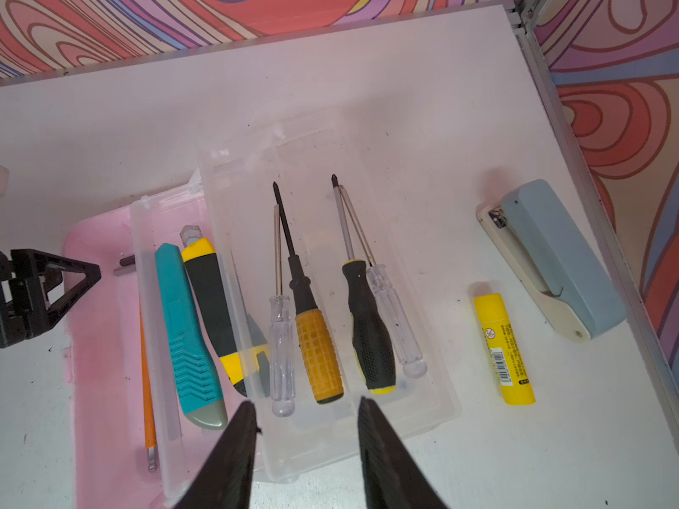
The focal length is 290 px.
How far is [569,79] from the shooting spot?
1.480 feet

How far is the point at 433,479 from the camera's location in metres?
0.287

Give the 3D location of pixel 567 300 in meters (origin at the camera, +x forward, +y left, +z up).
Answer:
(0.301, -0.212, -0.041)

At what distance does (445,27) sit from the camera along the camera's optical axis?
44.3 cm

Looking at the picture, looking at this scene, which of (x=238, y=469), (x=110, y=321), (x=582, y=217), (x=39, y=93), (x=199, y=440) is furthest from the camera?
(x=39, y=93)

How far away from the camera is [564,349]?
325 millimetres

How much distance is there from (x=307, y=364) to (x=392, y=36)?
1.508ft

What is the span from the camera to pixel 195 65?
16.45 inches

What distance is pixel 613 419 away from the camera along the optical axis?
31.0 centimetres

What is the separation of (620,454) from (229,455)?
0.391 m

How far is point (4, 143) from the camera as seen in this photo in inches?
14.62

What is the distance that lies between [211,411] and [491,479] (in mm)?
267

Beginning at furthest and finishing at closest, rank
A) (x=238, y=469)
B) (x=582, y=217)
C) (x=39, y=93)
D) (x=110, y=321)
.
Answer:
1. (x=39, y=93)
2. (x=582, y=217)
3. (x=110, y=321)
4. (x=238, y=469)

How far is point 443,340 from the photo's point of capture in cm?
32.2

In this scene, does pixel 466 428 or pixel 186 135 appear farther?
pixel 186 135

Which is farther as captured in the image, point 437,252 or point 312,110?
point 312,110

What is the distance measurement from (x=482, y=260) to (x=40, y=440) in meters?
0.527

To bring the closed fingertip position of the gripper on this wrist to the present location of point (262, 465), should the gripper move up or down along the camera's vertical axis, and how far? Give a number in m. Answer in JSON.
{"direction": "down", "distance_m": 0.135}

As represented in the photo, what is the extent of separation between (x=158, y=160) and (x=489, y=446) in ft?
1.643

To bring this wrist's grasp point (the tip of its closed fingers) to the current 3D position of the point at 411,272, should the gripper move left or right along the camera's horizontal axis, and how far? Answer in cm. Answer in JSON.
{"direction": "right", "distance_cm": 9.3}

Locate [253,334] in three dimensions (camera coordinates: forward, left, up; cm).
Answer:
(22.5, 7.2, -6.1)

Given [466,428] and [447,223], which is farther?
[447,223]

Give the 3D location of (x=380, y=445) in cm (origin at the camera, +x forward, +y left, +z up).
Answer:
(7.4, -1.0, -4.5)

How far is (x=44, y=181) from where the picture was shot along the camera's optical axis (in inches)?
14.05

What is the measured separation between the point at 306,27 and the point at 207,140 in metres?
0.248

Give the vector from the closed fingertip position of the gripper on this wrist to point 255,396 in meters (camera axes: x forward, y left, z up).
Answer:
(0.112, 0.050, -0.049)

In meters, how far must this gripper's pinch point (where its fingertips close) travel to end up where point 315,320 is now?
0.100
